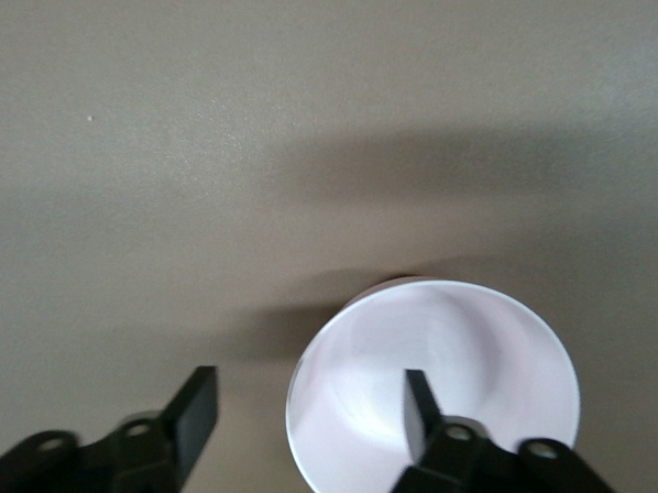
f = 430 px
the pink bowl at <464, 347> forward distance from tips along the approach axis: 4.2 centimeters.
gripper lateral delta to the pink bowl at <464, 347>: 7.2 centimeters to the right.
